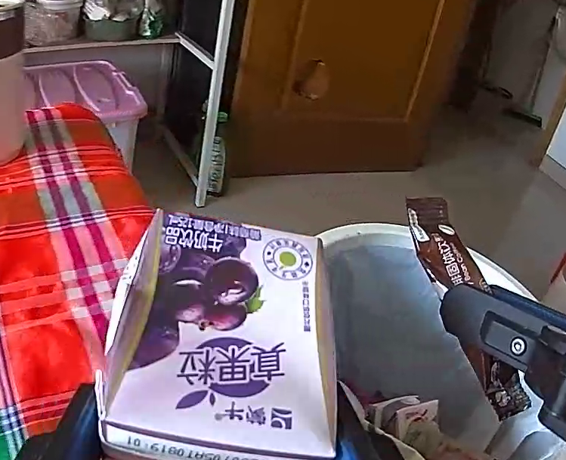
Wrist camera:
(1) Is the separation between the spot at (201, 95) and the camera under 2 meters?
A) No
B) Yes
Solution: B)
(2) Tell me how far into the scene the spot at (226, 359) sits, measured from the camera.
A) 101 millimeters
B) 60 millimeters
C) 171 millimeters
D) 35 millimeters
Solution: A)
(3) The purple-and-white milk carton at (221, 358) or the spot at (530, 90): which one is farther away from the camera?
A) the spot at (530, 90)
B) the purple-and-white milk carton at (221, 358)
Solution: A)
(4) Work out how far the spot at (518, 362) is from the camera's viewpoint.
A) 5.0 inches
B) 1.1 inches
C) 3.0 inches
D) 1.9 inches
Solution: A)
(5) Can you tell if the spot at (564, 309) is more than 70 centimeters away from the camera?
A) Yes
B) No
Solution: A)
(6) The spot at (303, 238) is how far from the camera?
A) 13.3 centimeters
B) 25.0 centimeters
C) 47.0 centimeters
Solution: A)
